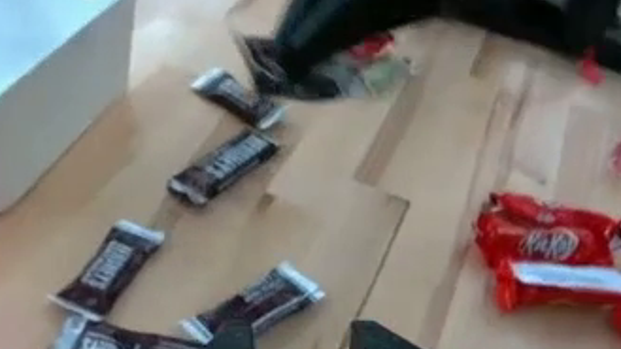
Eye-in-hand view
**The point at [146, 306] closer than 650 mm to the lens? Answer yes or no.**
Yes

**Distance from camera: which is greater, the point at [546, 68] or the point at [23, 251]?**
The point at [546, 68]

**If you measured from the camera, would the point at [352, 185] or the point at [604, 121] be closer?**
The point at [352, 185]

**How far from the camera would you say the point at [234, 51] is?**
518 mm

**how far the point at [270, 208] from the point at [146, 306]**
107 mm

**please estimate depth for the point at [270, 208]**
385 mm

